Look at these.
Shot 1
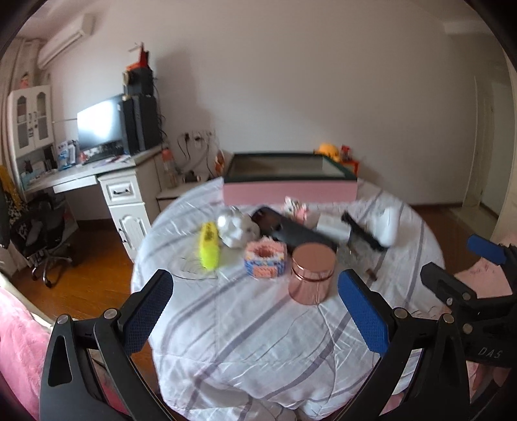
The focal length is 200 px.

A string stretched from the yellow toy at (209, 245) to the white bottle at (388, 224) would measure 251 mm.
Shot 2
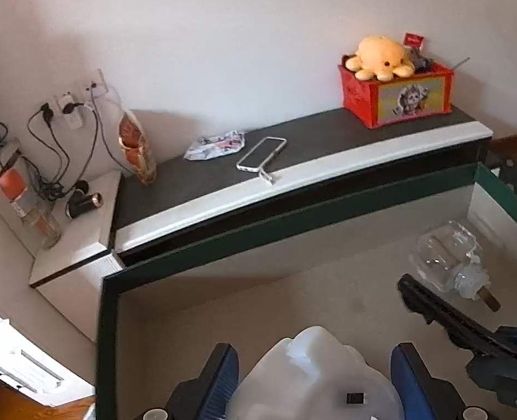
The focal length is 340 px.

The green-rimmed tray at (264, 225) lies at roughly 210 mm from the camera.
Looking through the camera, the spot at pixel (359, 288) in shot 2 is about 215 mm away.
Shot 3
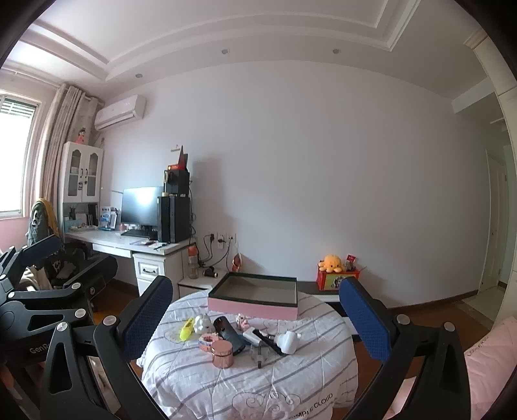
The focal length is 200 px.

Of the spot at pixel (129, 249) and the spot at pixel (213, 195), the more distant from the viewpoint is the spot at pixel (213, 195).
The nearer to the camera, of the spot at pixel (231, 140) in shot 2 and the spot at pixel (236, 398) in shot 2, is the spot at pixel (236, 398) in shot 2.
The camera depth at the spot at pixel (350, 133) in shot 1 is 1383 mm.
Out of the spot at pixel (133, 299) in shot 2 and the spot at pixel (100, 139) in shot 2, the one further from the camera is the spot at pixel (100, 139) in shot 2.
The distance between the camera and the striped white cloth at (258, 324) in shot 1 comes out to 169 mm.
